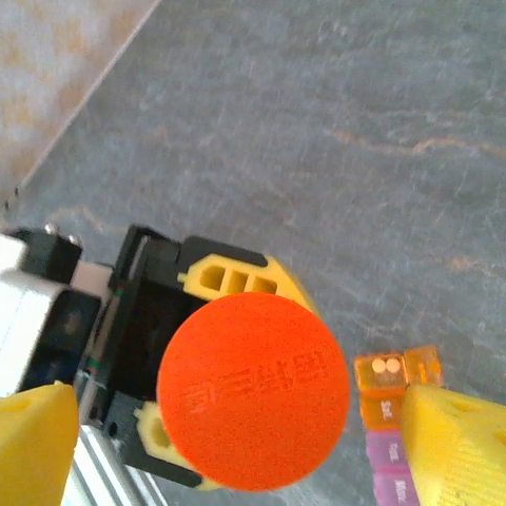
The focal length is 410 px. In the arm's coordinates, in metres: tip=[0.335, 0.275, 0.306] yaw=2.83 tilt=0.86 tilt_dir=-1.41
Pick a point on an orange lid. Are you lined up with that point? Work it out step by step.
Orange lid: pixel (253, 380)
Spot straight below the gripper: (256, 402)
Error right in the picture ≈ -0.001 m
Error up in the picture ≈ 0.006 m
Picture right, in the arm's axes = (cos(yaw), sin(yaw)) = (cos(2.83), sin(2.83)) = (-0.952, 0.307)
Picture up, in the arm's axes = (-sin(yaw), cos(yaw)) = (-0.307, -0.952)
Move = error right × picture right + error up × picture up = -0.001 × (-0.952, 0.307) + 0.006 × (-0.307, -0.952) = (-0.001, -0.006) m
Target = tip + move = (0.335, 0.275) + (-0.001, -0.006) = (0.334, 0.269) m
Length of the move = √((-0.001)² + (-0.006)²) = 0.006 m
Lined up (within 0.02 m)? 0.006 < 0.02, so yes
